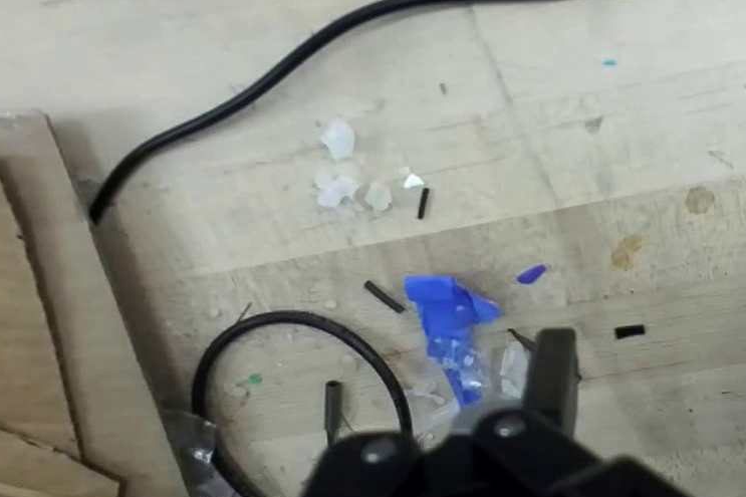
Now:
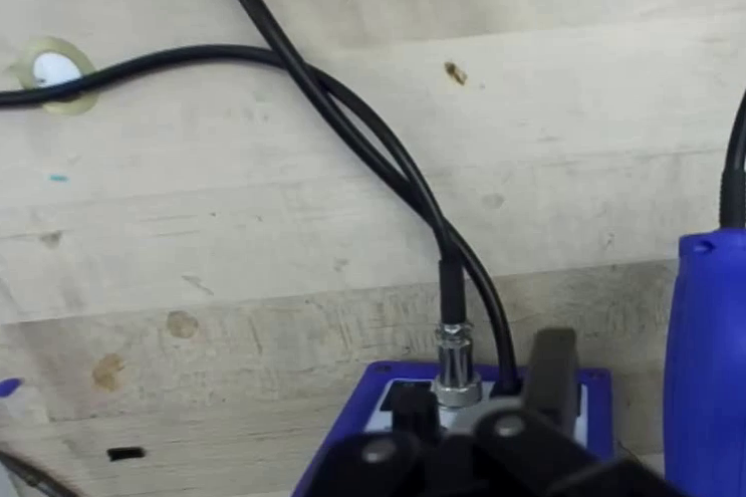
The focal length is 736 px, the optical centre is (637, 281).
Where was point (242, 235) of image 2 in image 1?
out of view
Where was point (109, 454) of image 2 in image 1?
[615, 333]
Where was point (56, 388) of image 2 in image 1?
[577, 271]
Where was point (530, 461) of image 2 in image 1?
on the gripper
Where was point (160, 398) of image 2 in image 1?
[668, 275]
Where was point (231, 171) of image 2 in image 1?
out of view
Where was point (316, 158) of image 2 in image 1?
out of view
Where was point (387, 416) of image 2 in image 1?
out of view
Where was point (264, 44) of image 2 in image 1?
out of view
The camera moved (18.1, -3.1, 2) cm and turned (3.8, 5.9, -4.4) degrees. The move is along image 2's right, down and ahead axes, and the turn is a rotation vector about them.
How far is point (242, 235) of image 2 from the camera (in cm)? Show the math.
Match in image 1: out of view, so can't triangulate
Depth by eye: about 28.7 cm
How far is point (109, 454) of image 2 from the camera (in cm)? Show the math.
Match in image 1: (615, 333)
Lens distortion: small
Corrected for the turn = (615, 333) rotated by (-3.8, -5.9, 4.4) degrees = (532, 378)
Disparity in x = 532 - 109 = 423 px
Pixels from centre = 532 - 637 = -105 px
Depth = (focal length * move right - pixels from centre * move ahead) / disparity = (736 * 18.1 - (-105) * 2) / 423 = (13321.6 - (-210)) / 423 = 13531.6 / 423 = 32.0 cm
